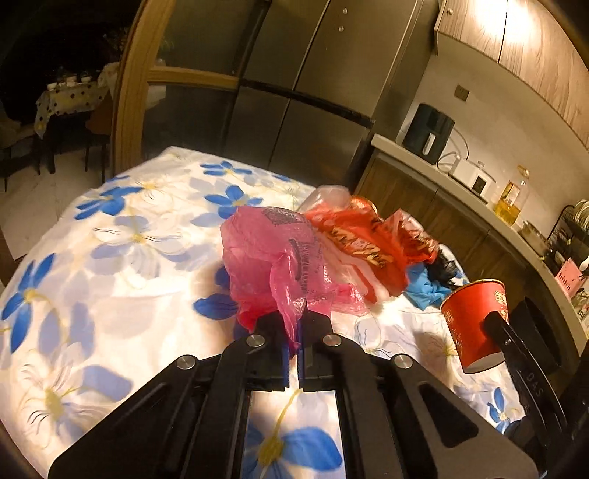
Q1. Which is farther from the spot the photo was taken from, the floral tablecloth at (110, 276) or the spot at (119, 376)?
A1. the floral tablecloth at (110, 276)

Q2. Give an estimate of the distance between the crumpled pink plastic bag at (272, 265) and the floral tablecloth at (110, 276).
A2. 15.6 centimeters

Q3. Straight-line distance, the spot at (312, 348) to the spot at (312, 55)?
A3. 102.4 centimeters

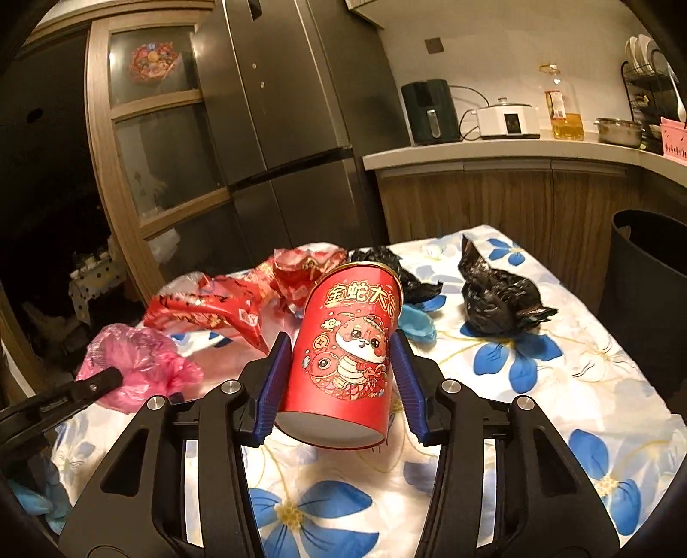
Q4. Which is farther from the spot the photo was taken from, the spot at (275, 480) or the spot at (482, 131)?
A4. the spot at (482, 131)

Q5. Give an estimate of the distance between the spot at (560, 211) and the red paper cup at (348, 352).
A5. 85.1 centimeters

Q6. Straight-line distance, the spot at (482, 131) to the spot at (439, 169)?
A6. 35.0 centimeters

